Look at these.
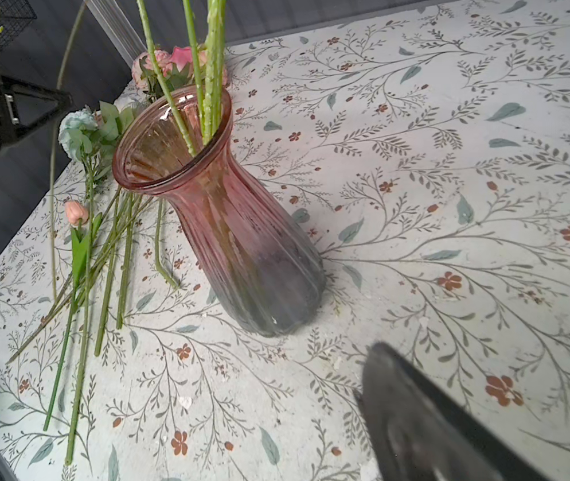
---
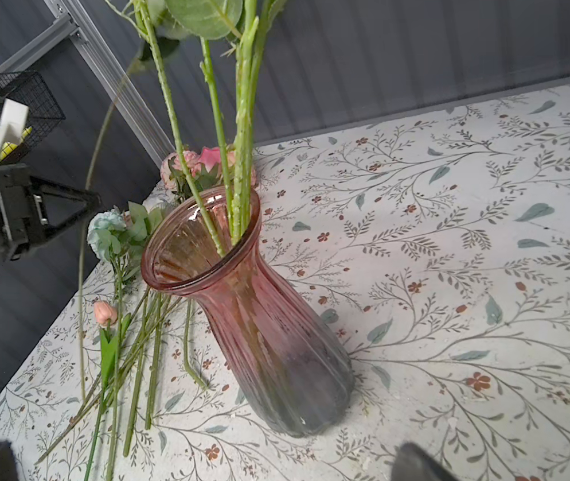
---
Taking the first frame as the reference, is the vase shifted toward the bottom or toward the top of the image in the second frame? toward the bottom
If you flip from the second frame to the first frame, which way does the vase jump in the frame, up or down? up
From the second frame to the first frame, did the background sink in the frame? no
